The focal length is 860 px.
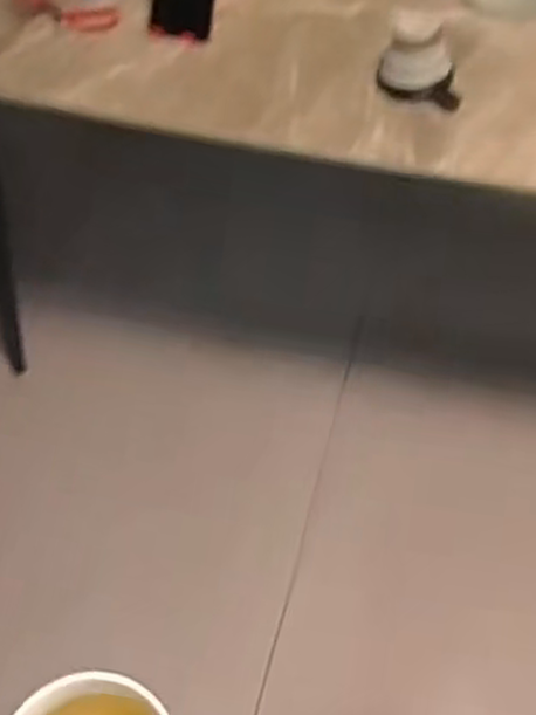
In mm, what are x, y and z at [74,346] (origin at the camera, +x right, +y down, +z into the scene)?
(-352, -17, 1574)

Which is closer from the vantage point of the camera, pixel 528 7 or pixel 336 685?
pixel 528 7

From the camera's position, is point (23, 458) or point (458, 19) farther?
point (23, 458)

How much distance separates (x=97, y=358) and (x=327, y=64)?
31.34 inches

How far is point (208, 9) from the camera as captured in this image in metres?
0.972

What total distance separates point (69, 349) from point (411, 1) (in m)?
0.876

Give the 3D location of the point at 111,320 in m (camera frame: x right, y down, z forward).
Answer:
(-0.281, -0.066, 1.561)

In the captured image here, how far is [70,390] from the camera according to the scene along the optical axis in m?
1.584

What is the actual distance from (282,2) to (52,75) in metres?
0.274

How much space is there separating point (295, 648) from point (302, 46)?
844 mm

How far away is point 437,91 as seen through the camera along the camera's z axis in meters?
0.908

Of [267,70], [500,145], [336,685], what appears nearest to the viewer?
[500,145]

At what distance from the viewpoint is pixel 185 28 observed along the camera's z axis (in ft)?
3.219

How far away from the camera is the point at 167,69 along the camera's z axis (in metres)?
0.978

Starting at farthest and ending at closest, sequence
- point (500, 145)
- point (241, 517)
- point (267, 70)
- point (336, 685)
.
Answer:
point (241, 517), point (336, 685), point (267, 70), point (500, 145)

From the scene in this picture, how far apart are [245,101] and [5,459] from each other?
36.26 inches

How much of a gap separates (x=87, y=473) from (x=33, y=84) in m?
0.784

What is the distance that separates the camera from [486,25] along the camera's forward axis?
967 mm

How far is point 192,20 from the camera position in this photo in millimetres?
974

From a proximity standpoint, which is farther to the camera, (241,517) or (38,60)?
(241,517)

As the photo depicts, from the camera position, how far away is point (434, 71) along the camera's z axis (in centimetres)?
88.3

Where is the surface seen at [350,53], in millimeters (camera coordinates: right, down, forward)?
(89, -327, 956)

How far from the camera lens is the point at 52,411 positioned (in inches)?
61.97
